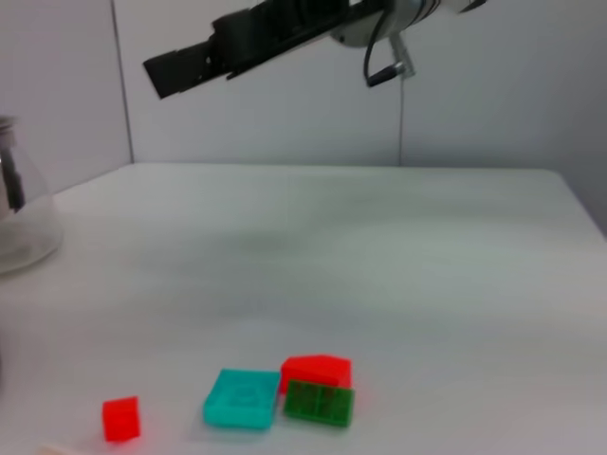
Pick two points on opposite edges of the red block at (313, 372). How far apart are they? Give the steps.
Real span ≈ 3.5 cm
Endpoints: (281, 375), (351, 370)
Apparent span = sqrt((351 - 281)^2 + (375 - 370)^2) = 70 px
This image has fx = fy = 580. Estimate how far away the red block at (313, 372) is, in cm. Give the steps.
Depth = focal length * real span / apparent span = 580 * 3.5 / 70 = 29.0 cm
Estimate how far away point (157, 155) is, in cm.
85.3
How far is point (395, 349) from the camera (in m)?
0.333
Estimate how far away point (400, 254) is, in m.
0.472
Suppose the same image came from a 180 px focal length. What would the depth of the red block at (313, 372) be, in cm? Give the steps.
Depth = focal length * real span / apparent span = 180 * 3.5 / 70 = 9.0 cm
